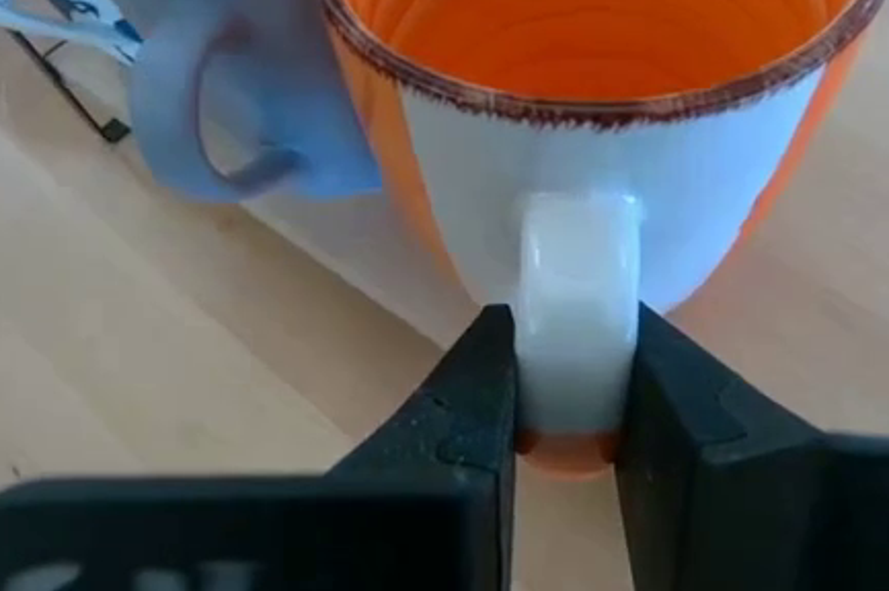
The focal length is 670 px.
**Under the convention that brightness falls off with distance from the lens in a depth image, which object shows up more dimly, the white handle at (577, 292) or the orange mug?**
the orange mug

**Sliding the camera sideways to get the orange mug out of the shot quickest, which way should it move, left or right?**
left

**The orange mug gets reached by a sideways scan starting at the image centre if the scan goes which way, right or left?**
right

